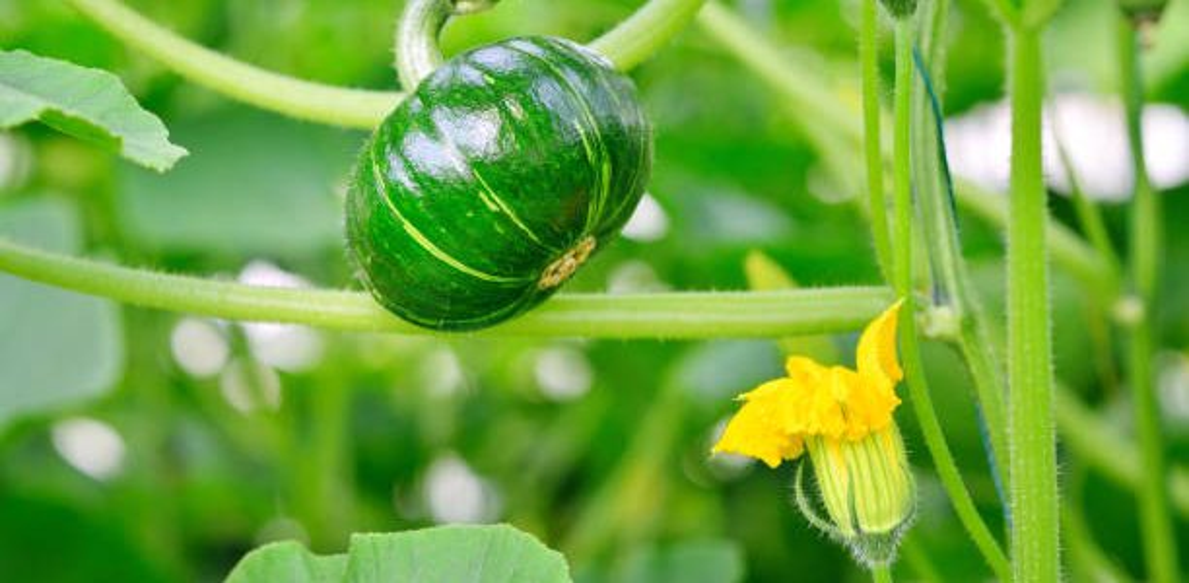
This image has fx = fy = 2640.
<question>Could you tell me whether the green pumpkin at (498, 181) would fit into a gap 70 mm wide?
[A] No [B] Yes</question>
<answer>[A]</answer>
